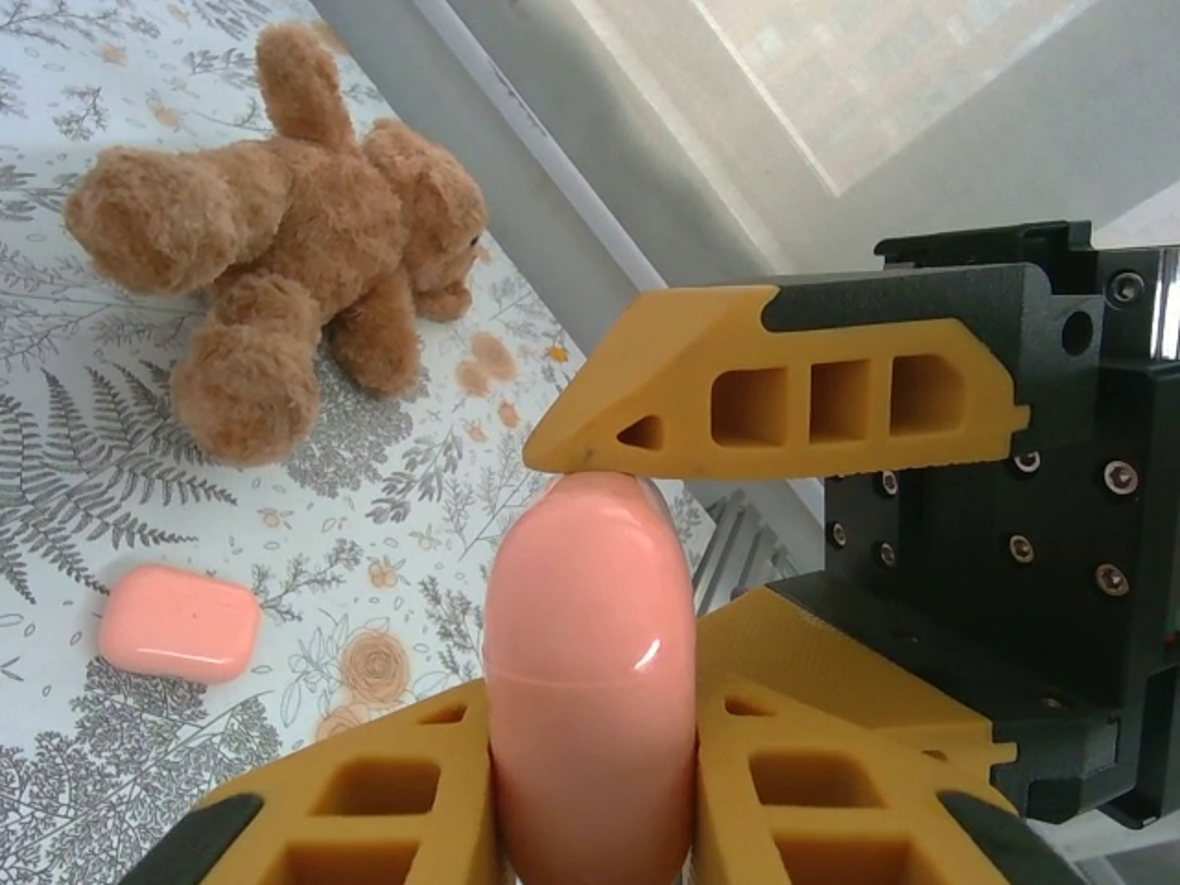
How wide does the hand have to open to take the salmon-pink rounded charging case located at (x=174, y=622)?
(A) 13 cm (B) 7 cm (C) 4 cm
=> (C) 4 cm
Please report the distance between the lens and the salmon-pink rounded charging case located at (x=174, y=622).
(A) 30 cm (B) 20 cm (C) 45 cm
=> (A) 30 cm
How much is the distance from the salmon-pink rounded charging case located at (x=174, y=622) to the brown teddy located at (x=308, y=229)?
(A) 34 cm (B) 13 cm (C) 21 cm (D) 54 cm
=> (C) 21 cm
